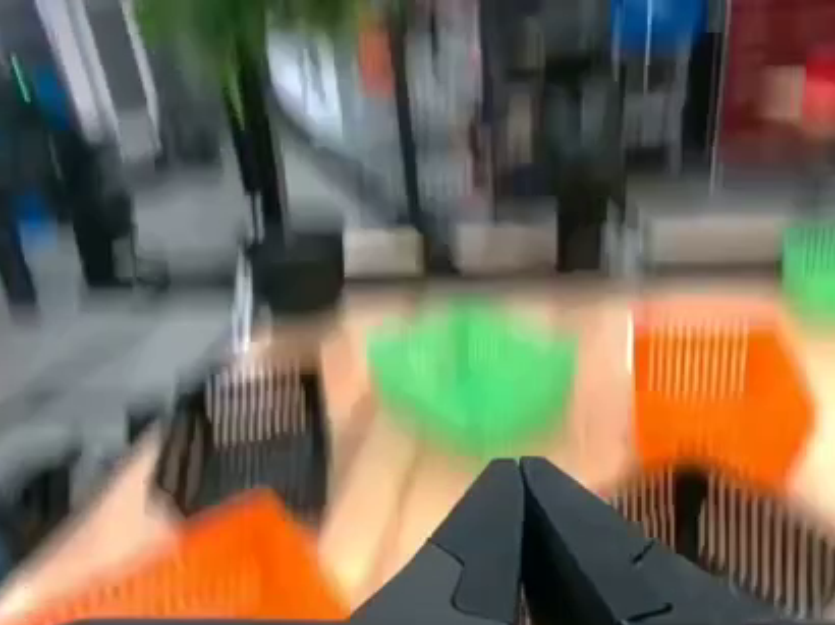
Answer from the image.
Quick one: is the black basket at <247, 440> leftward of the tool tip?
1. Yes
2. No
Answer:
1.
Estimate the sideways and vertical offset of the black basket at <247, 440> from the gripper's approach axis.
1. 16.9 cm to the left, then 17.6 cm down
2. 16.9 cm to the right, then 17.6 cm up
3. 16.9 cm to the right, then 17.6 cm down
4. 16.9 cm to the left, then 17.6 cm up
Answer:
1.
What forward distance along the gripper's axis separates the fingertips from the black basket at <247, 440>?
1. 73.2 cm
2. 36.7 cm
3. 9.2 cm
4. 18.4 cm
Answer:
2.
